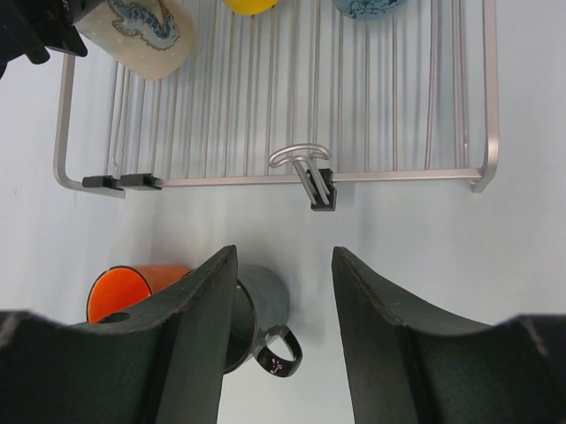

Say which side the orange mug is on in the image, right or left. Left
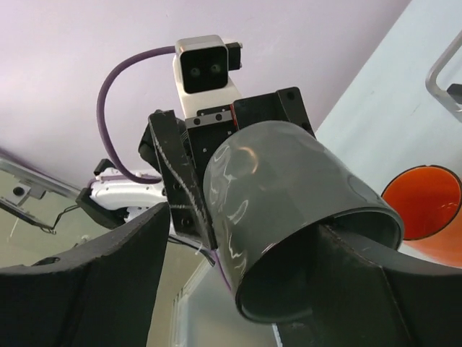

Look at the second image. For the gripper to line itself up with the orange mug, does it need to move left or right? Right
